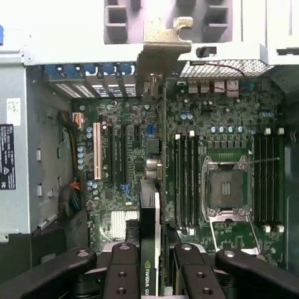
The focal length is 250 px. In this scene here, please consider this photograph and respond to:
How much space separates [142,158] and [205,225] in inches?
5.66

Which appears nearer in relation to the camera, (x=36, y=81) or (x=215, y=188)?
(x=36, y=81)

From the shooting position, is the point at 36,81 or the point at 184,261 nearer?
the point at 184,261

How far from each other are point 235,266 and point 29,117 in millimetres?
224

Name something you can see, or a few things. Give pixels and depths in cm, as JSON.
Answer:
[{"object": "gpu", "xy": [148, 265], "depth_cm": 12.6}]

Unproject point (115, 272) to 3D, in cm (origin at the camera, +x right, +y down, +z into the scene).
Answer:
(-1.2, 4.3, 8.4)

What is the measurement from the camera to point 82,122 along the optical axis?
0.361 m

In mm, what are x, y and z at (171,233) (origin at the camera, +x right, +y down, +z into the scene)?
(12, 45, 130)

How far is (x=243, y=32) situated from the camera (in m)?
0.406

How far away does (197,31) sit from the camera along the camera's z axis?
15.74 inches

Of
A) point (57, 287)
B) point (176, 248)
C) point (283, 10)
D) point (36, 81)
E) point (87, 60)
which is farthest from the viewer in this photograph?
point (283, 10)

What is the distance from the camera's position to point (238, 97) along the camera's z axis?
15.12 inches

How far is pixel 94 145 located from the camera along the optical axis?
36.5 centimetres

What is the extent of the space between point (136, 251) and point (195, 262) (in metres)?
0.025

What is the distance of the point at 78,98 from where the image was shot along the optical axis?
0.372m

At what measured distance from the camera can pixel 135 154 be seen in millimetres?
382

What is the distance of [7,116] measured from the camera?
231 millimetres

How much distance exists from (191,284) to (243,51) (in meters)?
0.219
